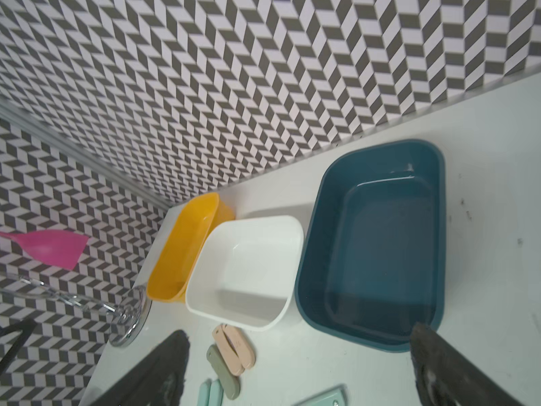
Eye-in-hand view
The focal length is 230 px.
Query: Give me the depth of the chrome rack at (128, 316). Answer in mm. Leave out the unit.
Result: 580
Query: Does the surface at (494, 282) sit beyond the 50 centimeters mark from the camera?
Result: No.
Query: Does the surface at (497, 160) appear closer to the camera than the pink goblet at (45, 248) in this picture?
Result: Yes.
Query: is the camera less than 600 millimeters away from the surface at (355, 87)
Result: Yes.
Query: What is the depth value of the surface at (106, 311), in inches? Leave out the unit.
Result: 25.7
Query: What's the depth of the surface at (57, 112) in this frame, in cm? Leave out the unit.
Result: 60.0
